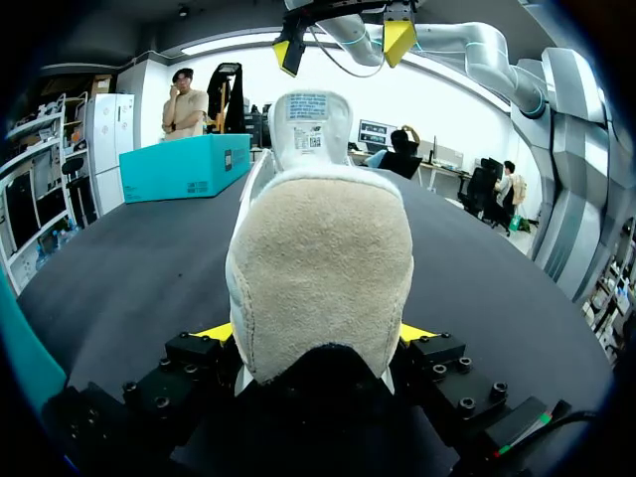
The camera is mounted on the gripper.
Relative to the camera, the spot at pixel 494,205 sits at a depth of 2.51m.
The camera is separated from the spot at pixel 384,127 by 2.73m.
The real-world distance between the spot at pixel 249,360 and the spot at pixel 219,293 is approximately 0.12m.
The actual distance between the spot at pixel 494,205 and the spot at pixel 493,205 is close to 0.03m.
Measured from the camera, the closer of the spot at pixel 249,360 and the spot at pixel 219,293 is the spot at pixel 249,360.
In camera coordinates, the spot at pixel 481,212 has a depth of 2.69m.
